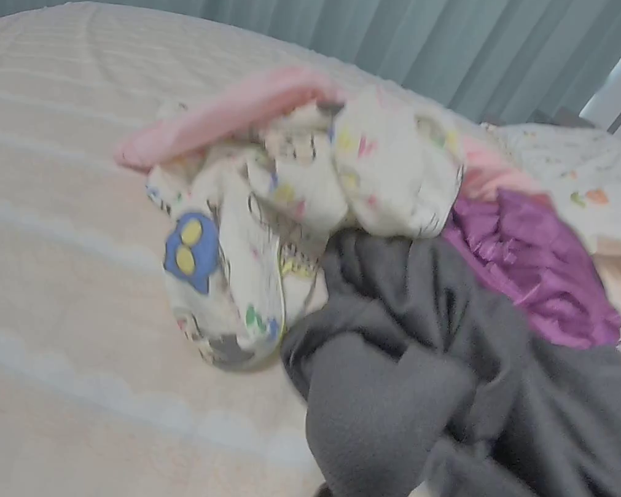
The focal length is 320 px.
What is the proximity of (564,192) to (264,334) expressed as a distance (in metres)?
0.676

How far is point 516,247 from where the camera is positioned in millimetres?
231

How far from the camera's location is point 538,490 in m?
0.095

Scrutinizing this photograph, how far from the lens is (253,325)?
132 mm

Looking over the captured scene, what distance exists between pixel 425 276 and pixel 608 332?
0.626 ft

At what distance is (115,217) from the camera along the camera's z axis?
0.195 metres

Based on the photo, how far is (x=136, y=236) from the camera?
0.188 meters

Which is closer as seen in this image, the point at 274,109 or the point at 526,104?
the point at 274,109

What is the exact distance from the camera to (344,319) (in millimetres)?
138

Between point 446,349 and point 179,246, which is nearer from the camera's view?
point 446,349

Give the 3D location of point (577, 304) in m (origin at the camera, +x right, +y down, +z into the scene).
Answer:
(0.207, 0.034, 0.195)

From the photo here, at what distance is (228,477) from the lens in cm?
10.7

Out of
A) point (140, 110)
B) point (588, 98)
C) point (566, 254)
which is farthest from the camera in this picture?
point (588, 98)

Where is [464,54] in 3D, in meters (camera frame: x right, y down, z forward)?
(0.584, -0.821, 1.144)

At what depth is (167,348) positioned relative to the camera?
0.143 meters

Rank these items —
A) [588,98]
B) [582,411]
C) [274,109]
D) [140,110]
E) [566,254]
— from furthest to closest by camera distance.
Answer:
[588,98]
[140,110]
[566,254]
[274,109]
[582,411]

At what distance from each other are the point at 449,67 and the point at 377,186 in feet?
4.482

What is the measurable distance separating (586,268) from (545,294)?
5.3 centimetres

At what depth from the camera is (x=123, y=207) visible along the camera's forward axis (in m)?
0.203

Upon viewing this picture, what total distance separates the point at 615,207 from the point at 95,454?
76.5 cm

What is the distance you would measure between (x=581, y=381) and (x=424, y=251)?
0.116 meters

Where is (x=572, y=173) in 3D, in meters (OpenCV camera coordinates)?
(0.568, -0.198, 0.576)

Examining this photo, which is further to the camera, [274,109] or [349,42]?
[349,42]
